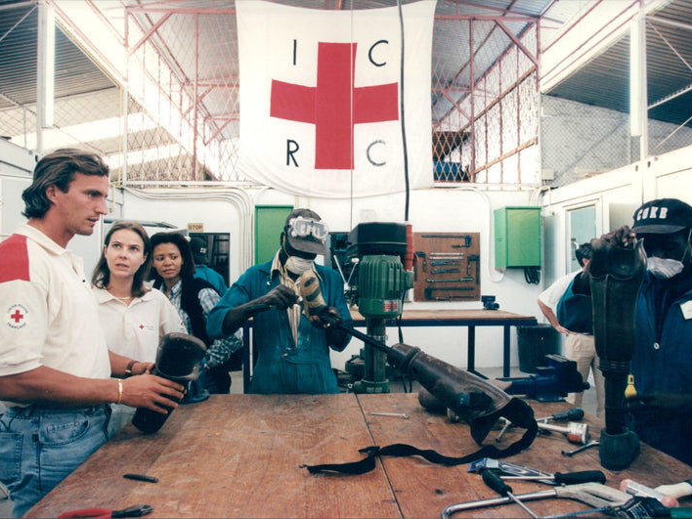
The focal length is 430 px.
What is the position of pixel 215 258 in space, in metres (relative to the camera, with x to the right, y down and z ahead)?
(-1.57, -0.01, 5.07)

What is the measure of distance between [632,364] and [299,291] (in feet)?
4.00

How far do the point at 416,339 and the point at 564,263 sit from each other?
198cm

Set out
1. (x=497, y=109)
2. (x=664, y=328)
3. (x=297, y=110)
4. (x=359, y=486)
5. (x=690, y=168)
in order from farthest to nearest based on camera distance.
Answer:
(x=497, y=109) → (x=690, y=168) → (x=297, y=110) → (x=664, y=328) → (x=359, y=486)

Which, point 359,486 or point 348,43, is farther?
point 348,43

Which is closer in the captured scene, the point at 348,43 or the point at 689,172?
the point at 348,43

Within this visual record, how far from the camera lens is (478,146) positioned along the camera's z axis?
6776mm

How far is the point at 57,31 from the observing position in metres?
3.81

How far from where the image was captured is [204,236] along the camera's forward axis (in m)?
5.04

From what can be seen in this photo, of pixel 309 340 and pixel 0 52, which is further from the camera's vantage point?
pixel 0 52

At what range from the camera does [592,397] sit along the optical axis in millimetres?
4432

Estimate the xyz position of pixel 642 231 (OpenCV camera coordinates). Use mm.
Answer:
(973, -93, 1428)

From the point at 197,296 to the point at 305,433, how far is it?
1321 mm

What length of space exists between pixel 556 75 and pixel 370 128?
4.40m

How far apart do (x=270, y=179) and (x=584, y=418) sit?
56.6 inches

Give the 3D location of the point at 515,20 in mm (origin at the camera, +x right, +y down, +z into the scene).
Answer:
(2123, -3003, 5410)

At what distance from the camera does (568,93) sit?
5.25m

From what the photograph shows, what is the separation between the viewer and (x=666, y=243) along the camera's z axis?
1.43m

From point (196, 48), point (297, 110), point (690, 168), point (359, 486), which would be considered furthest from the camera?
point (196, 48)

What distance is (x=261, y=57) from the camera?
5.75 feet

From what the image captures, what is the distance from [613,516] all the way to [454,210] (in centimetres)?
480

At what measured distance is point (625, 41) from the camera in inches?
164

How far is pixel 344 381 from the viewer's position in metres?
4.15
